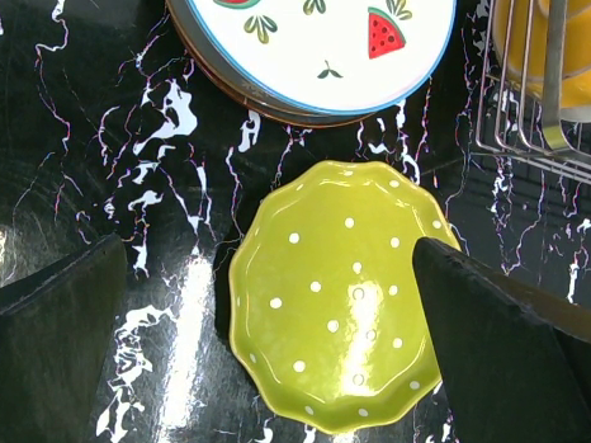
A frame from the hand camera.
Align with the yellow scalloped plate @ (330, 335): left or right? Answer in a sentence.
Relative to the gripper, the yellow scalloped plate @ (330, 335) is on the right.
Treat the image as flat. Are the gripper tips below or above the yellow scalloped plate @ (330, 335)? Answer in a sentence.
In the image, the gripper tips are above the yellow scalloped plate @ (330, 335).
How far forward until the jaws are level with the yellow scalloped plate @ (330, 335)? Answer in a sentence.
The forward offset of the yellow scalloped plate @ (330, 335) from the gripper's fingertips along the gripper's axis is 70 millimetres.
